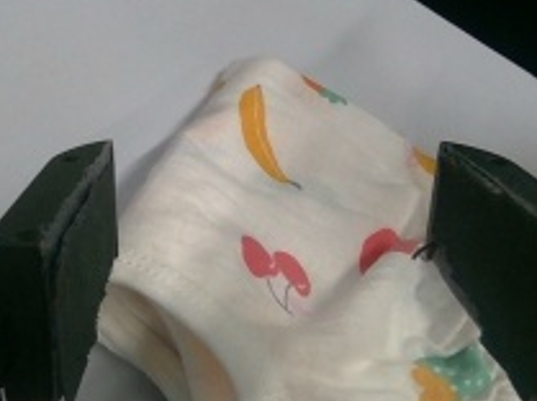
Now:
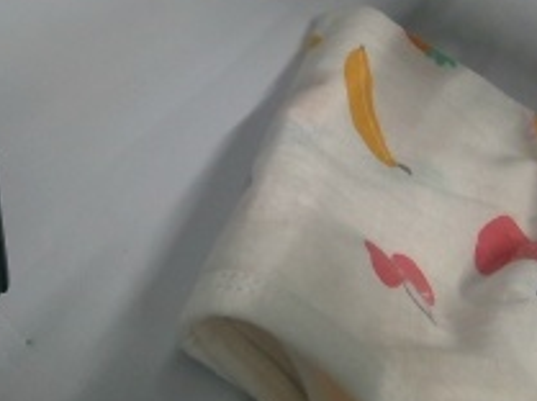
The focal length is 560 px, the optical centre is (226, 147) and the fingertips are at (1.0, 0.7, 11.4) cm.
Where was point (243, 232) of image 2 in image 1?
[132, 222]
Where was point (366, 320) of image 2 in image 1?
[241, 300]
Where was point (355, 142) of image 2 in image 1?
[248, 160]
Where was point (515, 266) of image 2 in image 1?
[387, 258]
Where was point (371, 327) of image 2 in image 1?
[240, 302]
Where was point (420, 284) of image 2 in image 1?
[298, 276]
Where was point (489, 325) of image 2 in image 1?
[353, 308]
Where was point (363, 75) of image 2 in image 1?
[257, 107]
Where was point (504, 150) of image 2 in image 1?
[390, 175]
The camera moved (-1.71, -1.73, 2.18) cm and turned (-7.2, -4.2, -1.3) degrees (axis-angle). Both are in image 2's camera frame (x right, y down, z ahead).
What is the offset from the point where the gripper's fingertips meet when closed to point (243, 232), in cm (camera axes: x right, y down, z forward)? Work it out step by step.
In image 1: (132, 222)
Lens distortion: small
Without the rotation = (132, 222) rotated by (7.2, 4.2, 1.3) degrees = (174, 149)
Parallax in y = 149 - 232 = -83 px
Pixels from centre = 149 - 147 = 2 px
Depth = (focal length · move down - pixels from centre · move ahead) / parallax = (560 · (-1.73) - 2 · 2.18) / (-83) = (-968.8 - 4.36) / (-83) = -973.16 / (-83) = 11.7 cm
Right of the camera = (x - centre x) · depth / focal length = (243 - 226) · 11.7 / 560 = 0.4 cm
Down from the camera = (y - centre y) · depth / focal length = (232 - 147) · 11.7 / 560 = 1.8 cm
Offset = (right, down, depth) - fingertips = (0.4, 1.8, 11.7) - (1.0, 0.7, 11.4) = (-0.6, 1.1, 0.3) cm
Is that point where the fingertips would close? maybe
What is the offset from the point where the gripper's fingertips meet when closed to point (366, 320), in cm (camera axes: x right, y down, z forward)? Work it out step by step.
In image 1: (241, 300)
Lens distortion: small
Without the rotation = (241, 300) rotated by (7.2, 4.2, 1.3) degrees = (279, 228)
Parallax in y = 228 - 320 = -92 px
Pixels from centre = 228 - 147 = 81 px
Depth = (focal length · move down - pixels from centre · move ahead) / parallax = (560 · (-1.73) - 81 · 2.18) / (-92) = (-968.8 - 176.58) / (-92) = -1145.38 / (-92) = 12.4 cm
Right of the camera = (x - centre x) · depth / focal length = (366 - 226) · 12.4 / 560 = 3.1 cm
Down from the camera = (y - centre y) · depth / focal length = (320 - 147) · 12.4 / 560 = 3.8 cm
Offset = (right, down, depth) - fingertips = (3.1, 3.8, 12.4) - (1.0, 0.7, 11.4) = (2.1, 3.1, 1.0) cm
Is that point where the fingertips would close? no
